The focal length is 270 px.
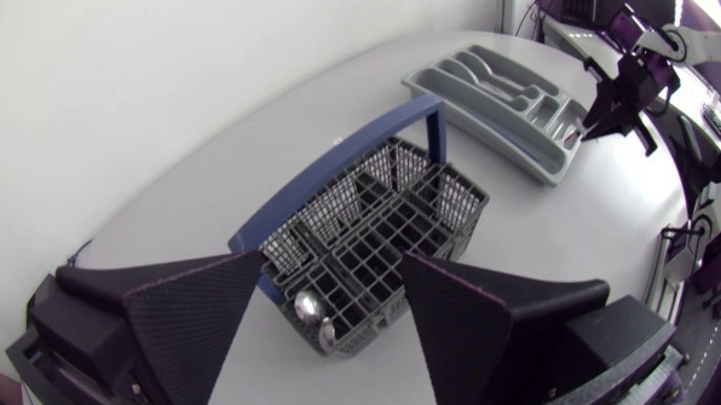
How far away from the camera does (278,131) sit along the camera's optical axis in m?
0.564

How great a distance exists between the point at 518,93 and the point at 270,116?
579mm

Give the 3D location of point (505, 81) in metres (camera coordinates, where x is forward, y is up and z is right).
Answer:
(0.519, 0.268, 0.334)

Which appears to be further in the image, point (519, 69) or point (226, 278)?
point (519, 69)

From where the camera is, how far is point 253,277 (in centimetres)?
10.0

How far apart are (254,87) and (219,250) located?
42.1 centimetres

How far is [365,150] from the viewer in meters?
0.190

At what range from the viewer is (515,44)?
68.1cm

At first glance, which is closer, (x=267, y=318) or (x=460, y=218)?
(x=460, y=218)

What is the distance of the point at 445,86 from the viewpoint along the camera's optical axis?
1.719 ft

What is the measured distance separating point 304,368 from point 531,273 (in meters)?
0.321

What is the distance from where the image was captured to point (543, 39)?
102.9cm

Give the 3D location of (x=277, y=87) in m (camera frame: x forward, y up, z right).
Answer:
(0.650, 0.300, -0.215)

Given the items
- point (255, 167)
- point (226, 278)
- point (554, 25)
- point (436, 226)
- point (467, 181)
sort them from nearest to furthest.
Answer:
point (226, 278)
point (436, 226)
point (467, 181)
point (255, 167)
point (554, 25)

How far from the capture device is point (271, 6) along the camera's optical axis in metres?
0.493

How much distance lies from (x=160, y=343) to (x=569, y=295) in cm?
8.9

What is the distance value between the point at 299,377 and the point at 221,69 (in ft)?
2.055

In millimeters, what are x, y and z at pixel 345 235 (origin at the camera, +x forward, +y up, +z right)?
(255, -31, -14)

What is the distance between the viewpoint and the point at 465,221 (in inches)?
9.70

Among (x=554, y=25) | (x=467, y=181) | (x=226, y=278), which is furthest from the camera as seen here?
(x=554, y=25)

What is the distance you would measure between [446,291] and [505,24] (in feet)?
3.430

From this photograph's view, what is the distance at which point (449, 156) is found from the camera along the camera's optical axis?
1.473 feet

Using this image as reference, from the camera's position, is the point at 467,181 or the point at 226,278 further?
the point at 467,181
